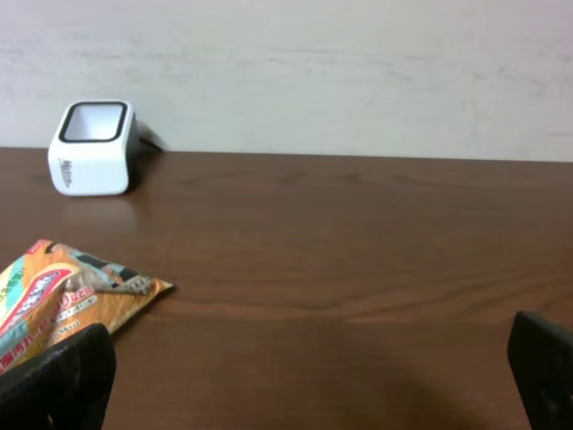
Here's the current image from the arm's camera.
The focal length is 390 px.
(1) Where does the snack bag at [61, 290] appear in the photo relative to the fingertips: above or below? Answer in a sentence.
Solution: The snack bag at [61, 290] appears above the fingertips in the photo.
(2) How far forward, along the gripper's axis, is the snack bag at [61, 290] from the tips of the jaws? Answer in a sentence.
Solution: Moving straight along its axis, the tool tip reaches the level of the snack bag at [61, 290] after 15.7 centimetres.
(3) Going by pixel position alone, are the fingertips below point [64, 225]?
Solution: Yes.
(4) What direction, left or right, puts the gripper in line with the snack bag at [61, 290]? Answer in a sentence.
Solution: With the gripper as reference, the snack bag at [61, 290] sits to the left.
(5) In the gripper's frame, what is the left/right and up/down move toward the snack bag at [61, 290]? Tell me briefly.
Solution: Go 17.6 centimetres left and 9.6 centimetres down.
